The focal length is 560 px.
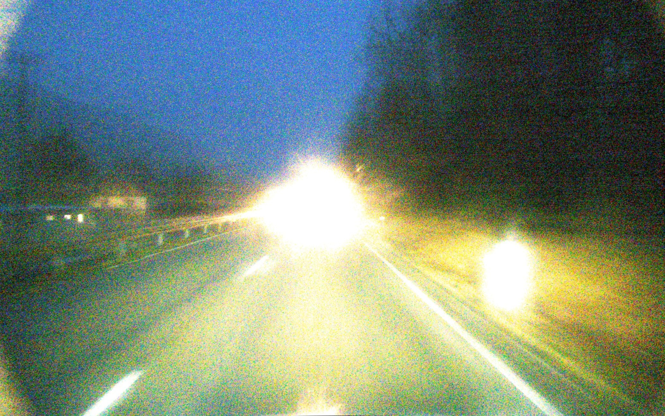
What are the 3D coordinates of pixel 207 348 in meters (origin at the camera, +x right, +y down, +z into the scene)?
(-1.41, 1.48, 6.05)

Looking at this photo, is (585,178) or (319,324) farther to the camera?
(585,178)

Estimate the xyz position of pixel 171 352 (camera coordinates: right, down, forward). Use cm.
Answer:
(-174, 148, 587)

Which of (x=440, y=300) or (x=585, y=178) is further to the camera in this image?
(x=585, y=178)

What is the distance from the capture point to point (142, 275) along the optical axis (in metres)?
12.2

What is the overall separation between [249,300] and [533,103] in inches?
488

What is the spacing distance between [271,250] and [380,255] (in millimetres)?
3768

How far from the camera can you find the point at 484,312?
27.9ft

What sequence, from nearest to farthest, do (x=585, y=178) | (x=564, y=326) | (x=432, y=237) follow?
(x=564, y=326) → (x=585, y=178) → (x=432, y=237)

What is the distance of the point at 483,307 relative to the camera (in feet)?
27.2

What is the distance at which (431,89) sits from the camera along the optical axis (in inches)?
1077

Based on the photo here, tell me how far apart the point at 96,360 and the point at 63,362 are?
32 cm

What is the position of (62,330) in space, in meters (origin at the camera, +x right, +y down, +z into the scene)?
(-3.28, 1.43, 6.66)

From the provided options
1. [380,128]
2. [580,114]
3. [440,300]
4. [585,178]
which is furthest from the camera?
[380,128]

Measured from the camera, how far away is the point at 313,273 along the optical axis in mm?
12579

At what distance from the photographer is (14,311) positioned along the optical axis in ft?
26.3

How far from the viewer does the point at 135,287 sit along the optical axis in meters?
10.2

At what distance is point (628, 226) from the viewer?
11195 millimetres

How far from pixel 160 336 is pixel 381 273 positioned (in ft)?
22.3

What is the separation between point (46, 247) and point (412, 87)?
1949cm

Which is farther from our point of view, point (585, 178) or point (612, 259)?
point (585, 178)

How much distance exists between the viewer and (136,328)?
275 inches

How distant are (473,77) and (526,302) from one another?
53.1ft
